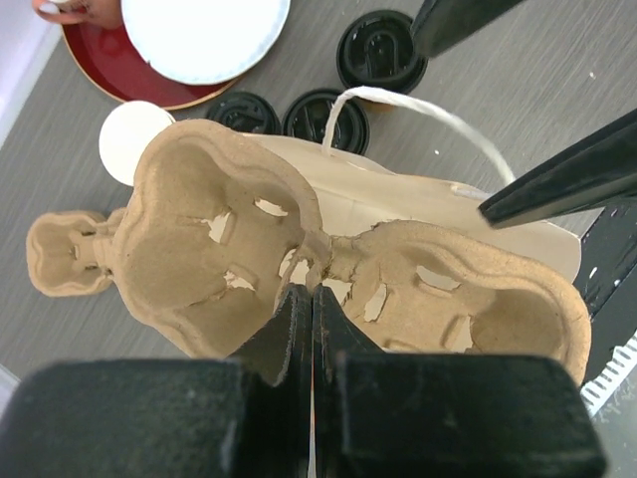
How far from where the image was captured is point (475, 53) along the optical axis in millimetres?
450

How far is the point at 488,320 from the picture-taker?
17.8cm

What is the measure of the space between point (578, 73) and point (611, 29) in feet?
0.18

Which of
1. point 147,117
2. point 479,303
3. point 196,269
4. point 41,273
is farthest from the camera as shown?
point 41,273

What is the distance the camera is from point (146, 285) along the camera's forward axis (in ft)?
0.62

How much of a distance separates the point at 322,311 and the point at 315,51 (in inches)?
17.59

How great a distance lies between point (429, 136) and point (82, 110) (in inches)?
18.21

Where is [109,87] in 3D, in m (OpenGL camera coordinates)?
(-0.274, 0.201, -0.507)

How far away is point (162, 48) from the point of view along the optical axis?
1.530 ft

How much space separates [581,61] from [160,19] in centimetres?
49.5

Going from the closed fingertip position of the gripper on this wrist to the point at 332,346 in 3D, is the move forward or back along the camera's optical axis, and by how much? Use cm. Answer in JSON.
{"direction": "back", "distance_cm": 6.4}

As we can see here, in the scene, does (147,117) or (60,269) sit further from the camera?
(60,269)

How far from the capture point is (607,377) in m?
0.44

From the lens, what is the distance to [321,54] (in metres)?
0.48

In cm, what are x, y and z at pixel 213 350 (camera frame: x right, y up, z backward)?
(-4.8, -4.9, -17.7)

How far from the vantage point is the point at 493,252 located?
0.14 metres

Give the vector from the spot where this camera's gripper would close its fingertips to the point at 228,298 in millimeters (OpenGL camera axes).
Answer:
(-44, -12, -55)

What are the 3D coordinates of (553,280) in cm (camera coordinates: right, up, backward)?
(8.5, -1.4, -14.1)

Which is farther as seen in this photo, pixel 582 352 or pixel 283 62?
pixel 283 62

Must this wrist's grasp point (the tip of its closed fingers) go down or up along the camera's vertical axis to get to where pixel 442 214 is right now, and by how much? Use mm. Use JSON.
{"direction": "up", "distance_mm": 31}

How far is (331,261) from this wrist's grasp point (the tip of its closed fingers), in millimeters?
13

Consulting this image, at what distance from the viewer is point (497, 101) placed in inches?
17.67

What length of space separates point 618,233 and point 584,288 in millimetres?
71

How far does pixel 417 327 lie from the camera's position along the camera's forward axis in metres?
0.19

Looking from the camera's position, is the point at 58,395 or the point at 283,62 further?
the point at 283,62

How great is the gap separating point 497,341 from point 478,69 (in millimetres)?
383

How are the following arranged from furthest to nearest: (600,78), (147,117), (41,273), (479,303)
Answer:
1. (41,273)
2. (600,78)
3. (147,117)
4. (479,303)
